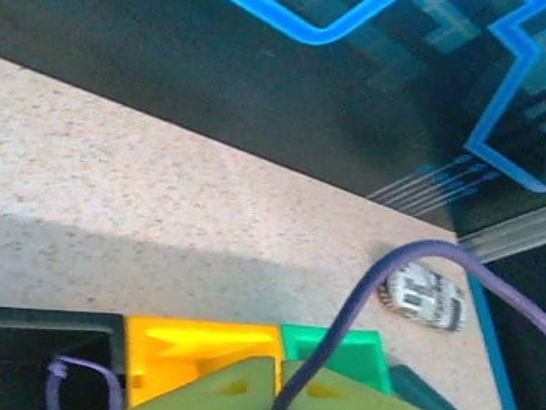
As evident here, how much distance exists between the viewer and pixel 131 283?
0.408m

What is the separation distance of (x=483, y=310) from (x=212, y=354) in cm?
59.8

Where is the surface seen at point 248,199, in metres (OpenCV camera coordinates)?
(-0.023, -0.006, 0.537)

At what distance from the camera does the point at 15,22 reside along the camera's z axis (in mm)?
367

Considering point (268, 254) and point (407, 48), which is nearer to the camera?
point (407, 48)

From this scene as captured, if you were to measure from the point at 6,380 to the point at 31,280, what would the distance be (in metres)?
0.062

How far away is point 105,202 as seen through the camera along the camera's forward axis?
41.6 centimetres

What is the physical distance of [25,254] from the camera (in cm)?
35.7

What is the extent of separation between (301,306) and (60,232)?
244 mm

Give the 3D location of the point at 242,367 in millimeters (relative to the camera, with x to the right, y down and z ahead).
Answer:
(-5, 24, 86)

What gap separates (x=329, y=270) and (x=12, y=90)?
0.346m

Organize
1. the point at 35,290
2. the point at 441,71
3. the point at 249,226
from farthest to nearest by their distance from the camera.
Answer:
the point at 249,226 > the point at 441,71 > the point at 35,290

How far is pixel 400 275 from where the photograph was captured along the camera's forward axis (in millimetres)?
623

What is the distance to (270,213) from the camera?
552 mm

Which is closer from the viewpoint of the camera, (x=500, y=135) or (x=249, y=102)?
(x=249, y=102)

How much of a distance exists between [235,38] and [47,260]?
8.00 inches

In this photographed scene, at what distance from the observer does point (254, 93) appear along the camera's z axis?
47.5 centimetres

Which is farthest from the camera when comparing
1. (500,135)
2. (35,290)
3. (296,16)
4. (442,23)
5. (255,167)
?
(500,135)

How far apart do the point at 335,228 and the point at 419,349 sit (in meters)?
0.176

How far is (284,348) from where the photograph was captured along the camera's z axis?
381 mm

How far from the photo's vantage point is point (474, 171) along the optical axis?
67.6 cm

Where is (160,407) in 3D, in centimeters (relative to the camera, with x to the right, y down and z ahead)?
(-1.5, 2.6, 7.4)

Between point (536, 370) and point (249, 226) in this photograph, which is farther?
point (536, 370)
